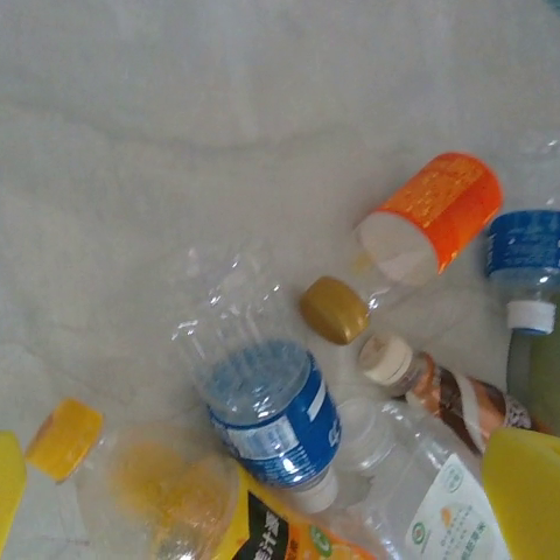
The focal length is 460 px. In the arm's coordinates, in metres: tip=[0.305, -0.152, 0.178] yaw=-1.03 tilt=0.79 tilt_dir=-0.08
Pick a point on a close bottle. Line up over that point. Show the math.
Close bottle: at (407, 242)
Going straight down, the gripper lands at: (91, 397)
Offset right in the image ≈ 0.170 m
Offset up in the image ≈ 0.088 m
Image right, in the arm's axes = (cos(yaw), sin(yaw)) = (cos(-1.03), sin(-1.03)) = (0.515, -0.857)
Image up, in the arm's axes = (-sin(yaw), cos(yaw)) = (0.857, 0.515)
Move = offset right × image right + offset up × image up = 0.170 × (0.515, -0.857) + 0.088 × (0.857, 0.515) = (0.163, -0.100) m
Target = tip + move = (0.305, -0.152) + (0.163, -0.100) = (0.468, -0.252) m
Length of the move = √(0.163² + (-0.100)²) = 0.191 m
Lined up to begin with (within 0.02 m)? 0.191 ≥ 0.02, so no
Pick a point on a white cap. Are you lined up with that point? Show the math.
White cap: at (529, 315)
Going straight down, the gripper lands at: (91, 397)
Offset right in the image ≈ 0.303 m
Offset up in the image ≈ 0.049 m
Image right, in the arm's axes = (cos(yaw), sin(yaw)) = (cos(-1.03), sin(-1.03)) = (0.515, -0.857)
Image up, in the arm's axes = (-sin(yaw), cos(yaw)) = (0.857, 0.515)
Move = offset right × image right + offset up × image up = 0.303 × (0.515, -0.857) + 0.049 × (0.857, 0.515) = (0.198, -0.234) m
Target = tip + move = (0.305, -0.152) + (0.198, -0.234) = (0.503, -0.386) m
Length of the move = √(0.198² + (-0.234)²) = 0.307 m
Lined up (within 0.02 m)? 0.307 ≥ 0.02, so no
